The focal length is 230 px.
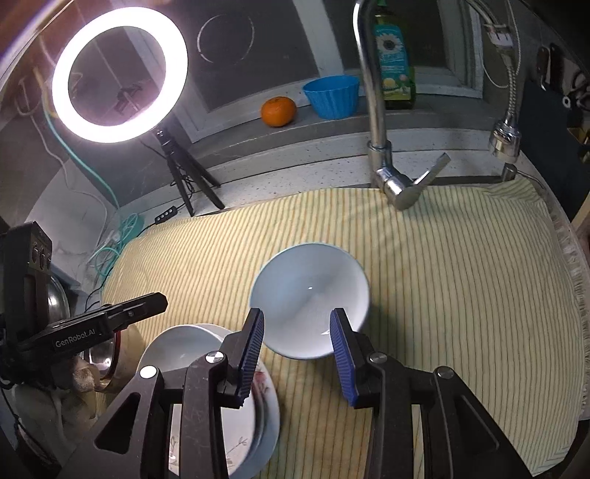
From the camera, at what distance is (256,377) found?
20.0 centimetres

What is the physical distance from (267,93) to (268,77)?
4.1 cm

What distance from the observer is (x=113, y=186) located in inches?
20.17

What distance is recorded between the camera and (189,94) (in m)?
0.420

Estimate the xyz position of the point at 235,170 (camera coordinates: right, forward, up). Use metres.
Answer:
(-0.136, 0.470, 0.192)

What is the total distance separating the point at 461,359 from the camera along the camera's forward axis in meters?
0.169

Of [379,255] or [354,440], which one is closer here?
[354,440]

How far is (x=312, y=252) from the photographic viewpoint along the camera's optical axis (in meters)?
0.223

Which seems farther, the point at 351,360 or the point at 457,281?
the point at 457,281

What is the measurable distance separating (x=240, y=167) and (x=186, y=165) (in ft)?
0.423

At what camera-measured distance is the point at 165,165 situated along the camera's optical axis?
0.468 m

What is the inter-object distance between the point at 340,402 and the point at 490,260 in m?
0.240

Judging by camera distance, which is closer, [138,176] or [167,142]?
[167,142]

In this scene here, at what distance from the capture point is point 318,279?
232 millimetres

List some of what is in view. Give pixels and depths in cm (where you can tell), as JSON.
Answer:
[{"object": "tripod", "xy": [118, 74]}, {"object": "soap bottle", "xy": [394, 63]}, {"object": "white bowl", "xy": [191, 350], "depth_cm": 24.0}, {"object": "white flowered plate", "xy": [267, 416], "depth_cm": 17.2}, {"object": "sprayer hose", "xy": [505, 133]}, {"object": "faucet", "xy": [379, 147], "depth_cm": 26.2}]

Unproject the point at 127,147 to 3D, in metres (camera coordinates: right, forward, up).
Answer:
(-0.425, 0.406, 0.274)

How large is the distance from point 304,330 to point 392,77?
17.02 inches

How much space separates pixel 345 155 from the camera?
42.4 centimetres
